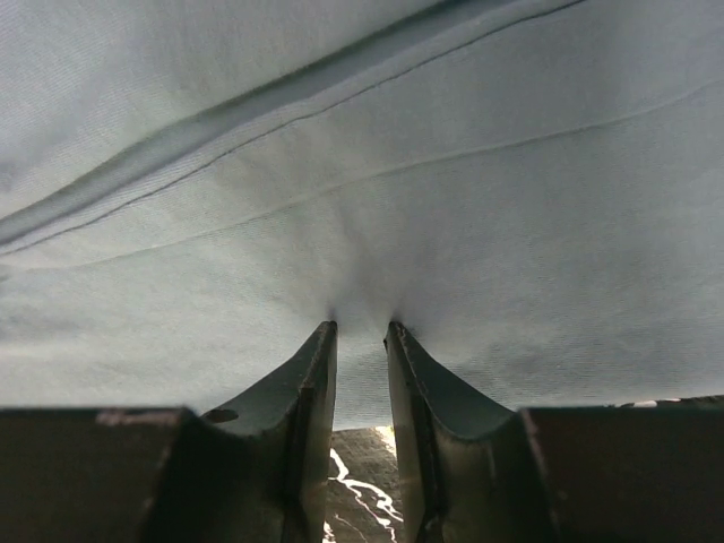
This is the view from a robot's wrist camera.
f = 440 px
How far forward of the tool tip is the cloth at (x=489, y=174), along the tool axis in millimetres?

12 mm

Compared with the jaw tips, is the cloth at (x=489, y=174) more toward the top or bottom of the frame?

top

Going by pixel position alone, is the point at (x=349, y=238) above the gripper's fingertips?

yes

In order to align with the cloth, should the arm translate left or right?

right

